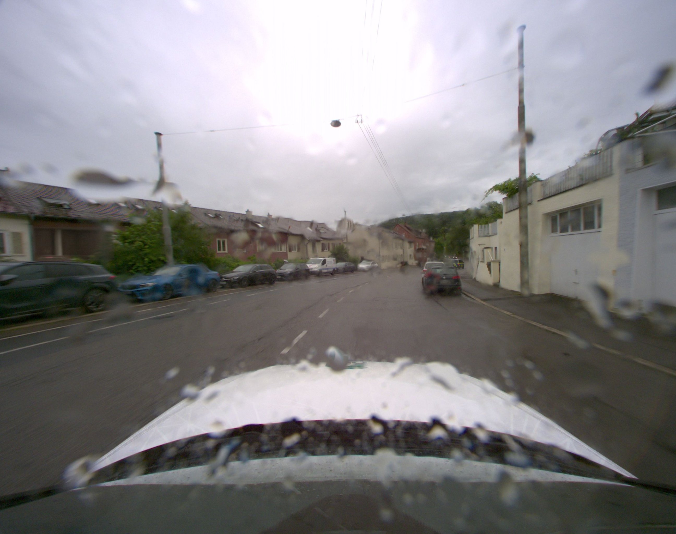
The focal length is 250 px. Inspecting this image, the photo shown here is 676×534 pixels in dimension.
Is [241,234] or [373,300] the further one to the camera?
[241,234]

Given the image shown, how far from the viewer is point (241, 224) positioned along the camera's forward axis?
1181 inches

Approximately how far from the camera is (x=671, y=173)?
17.6 feet

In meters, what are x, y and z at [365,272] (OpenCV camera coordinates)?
(3.40, 0.98, 37.23)

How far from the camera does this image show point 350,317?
290 inches

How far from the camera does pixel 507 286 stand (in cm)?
1275

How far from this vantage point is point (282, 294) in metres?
12.7

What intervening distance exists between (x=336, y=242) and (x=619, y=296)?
40252mm

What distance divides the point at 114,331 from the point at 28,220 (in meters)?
17.3

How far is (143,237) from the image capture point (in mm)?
13869

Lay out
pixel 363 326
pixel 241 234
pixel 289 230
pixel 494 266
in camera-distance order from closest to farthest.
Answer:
pixel 363 326
pixel 494 266
pixel 241 234
pixel 289 230

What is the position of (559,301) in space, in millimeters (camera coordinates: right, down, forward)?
(7219, 1182, 8426)

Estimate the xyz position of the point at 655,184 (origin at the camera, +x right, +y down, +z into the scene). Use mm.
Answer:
(7079, -1810, 5726)

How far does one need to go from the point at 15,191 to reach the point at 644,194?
31.0m

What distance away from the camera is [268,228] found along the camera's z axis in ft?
111

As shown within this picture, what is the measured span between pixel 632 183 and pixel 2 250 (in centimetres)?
2791

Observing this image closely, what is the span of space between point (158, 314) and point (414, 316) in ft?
25.7

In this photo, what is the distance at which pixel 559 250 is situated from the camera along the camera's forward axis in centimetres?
926

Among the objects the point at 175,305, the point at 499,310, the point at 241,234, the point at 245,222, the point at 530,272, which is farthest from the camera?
the point at 245,222

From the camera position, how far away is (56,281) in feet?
22.9

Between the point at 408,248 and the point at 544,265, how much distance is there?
170 ft

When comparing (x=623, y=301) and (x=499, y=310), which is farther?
(x=499, y=310)

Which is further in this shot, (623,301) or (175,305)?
(175,305)
